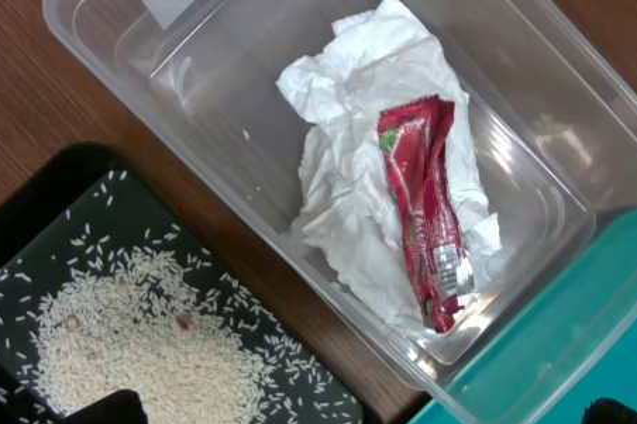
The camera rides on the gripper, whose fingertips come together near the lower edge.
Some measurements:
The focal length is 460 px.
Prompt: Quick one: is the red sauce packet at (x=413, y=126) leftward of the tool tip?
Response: no

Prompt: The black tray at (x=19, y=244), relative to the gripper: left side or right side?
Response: Confirmed: left.

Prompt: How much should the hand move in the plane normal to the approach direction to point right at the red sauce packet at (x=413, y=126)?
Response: Shift 28 millimetres to the right and 21 millimetres up.

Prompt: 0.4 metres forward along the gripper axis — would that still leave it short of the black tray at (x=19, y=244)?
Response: no

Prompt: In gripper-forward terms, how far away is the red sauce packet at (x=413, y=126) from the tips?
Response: Still 208 millimetres.

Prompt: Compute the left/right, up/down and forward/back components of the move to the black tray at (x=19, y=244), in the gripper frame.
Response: Measured from the fingertips in gripper coordinates, the black tray at (x=19, y=244) lies 227 millimetres to the left, 52 millimetres down and 198 millimetres forward.

